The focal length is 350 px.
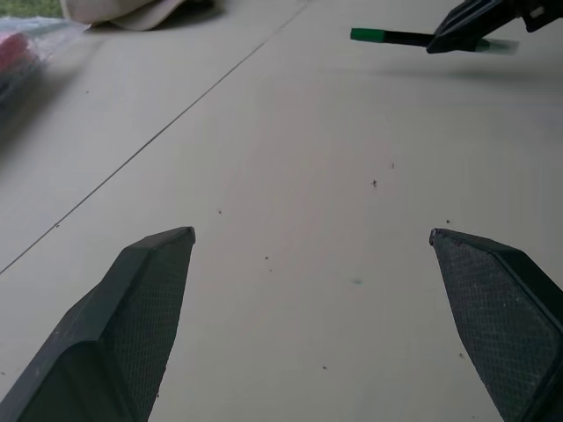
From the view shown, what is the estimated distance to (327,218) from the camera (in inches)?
7.37

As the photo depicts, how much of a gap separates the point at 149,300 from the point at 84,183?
0.616ft

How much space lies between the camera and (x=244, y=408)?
0.122 meters

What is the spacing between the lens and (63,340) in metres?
0.056

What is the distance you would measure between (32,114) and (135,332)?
311mm

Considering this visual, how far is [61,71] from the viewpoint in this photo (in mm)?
347

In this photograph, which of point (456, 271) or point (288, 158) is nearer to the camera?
point (456, 271)

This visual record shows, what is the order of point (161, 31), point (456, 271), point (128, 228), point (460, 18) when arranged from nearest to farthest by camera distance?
point (456, 271), point (128, 228), point (460, 18), point (161, 31)

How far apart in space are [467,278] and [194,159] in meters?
0.189

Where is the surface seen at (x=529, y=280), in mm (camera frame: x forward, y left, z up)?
(67, -48, -13)

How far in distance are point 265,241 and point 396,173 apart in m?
0.091

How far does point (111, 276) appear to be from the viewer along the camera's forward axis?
6.8cm

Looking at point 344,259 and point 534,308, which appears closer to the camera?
point 534,308

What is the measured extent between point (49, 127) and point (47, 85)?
0.083 meters

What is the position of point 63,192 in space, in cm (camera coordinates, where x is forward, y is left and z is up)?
(22.0, 14.0, 1.3)

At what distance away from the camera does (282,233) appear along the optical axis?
18.2 cm

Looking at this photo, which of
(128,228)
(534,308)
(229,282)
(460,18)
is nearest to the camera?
(534,308)

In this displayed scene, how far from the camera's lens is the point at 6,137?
270 millimetres

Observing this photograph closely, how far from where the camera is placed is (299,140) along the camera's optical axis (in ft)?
0.780

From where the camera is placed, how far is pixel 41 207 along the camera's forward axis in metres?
0.210

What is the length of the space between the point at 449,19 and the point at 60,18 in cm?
41.1

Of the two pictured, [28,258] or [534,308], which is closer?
[534,308]

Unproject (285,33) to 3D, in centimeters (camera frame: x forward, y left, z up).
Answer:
(38.4, -0.4, 20.0)
